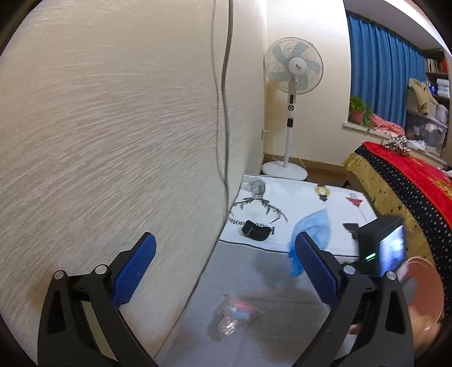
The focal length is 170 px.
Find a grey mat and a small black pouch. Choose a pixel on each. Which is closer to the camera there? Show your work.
Grey mat: pixel (271, 288), depth: about 26.9 cm
Small black pouch: pixel (256, 230), depth: about 37.2 cm
Depths: 26.9 < 37.2
Closer: grey mat
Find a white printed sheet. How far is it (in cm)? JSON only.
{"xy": [305, 209], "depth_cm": 47.3}
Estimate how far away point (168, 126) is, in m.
0.156
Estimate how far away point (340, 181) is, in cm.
130.9
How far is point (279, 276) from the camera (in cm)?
29.1
